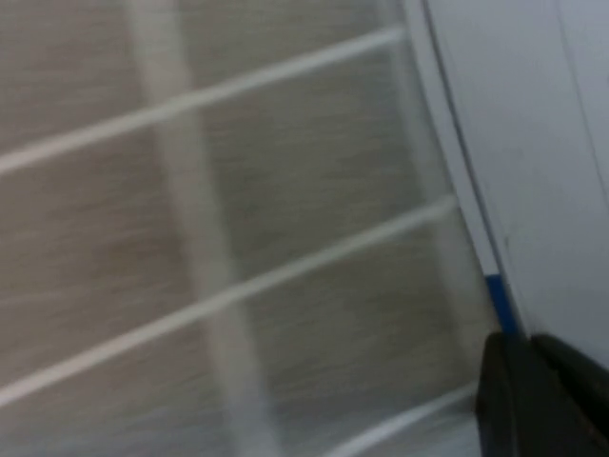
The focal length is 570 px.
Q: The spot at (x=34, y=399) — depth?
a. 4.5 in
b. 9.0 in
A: a
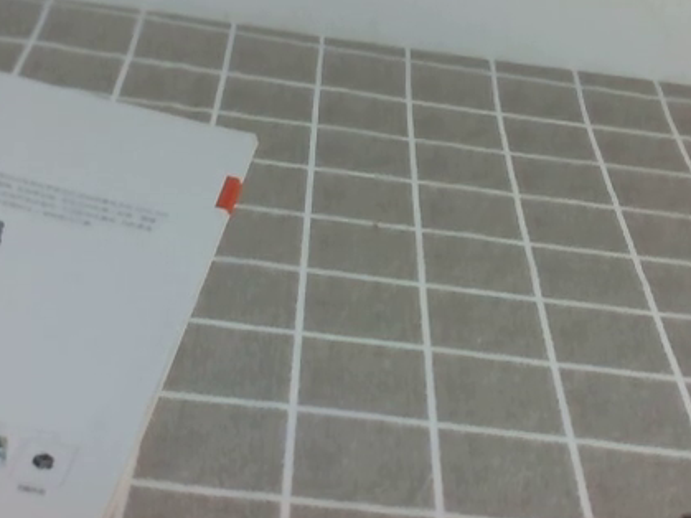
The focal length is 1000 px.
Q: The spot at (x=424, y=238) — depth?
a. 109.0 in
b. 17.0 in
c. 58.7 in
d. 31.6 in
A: b
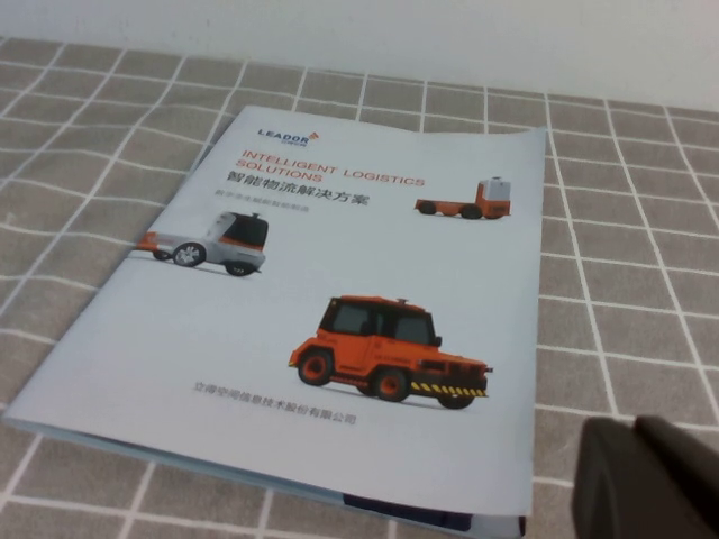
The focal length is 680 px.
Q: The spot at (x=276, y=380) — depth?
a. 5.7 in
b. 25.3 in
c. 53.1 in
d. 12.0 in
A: d
